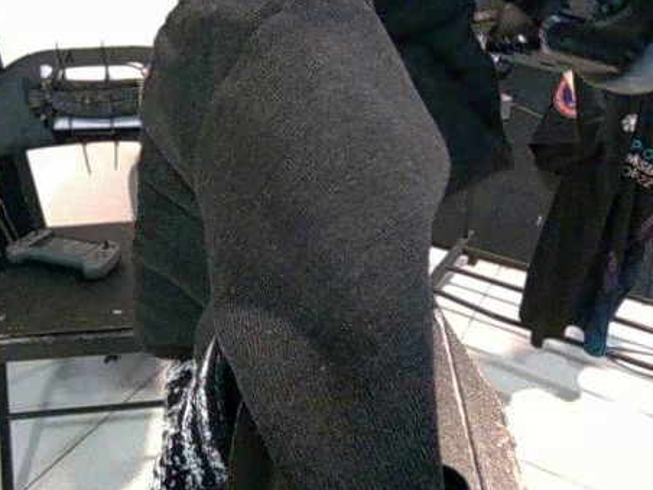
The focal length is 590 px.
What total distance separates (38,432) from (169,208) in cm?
116.0

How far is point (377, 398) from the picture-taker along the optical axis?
6.3 cm

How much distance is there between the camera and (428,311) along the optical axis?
2.69 inches

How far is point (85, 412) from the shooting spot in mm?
1065

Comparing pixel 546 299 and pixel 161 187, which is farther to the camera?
pixel 546 299

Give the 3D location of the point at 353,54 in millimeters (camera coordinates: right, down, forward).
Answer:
(4, -29, 87)

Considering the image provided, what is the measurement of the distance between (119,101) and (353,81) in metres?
0.933

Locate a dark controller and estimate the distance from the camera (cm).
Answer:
(61,252), 94.3 cm

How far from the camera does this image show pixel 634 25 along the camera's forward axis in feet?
0.519

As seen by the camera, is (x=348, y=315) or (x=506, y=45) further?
(x=506, y=45)

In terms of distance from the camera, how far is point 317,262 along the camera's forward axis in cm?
6.8

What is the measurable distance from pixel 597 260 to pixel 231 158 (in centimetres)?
126.2

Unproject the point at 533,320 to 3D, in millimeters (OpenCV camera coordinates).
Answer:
(447, 162, 1290)

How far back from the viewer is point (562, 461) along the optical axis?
1.095 meters

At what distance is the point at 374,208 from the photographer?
69 mm

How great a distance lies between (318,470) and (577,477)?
1170 mm

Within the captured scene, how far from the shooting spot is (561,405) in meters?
1.206

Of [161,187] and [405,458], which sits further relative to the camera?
[161,187]
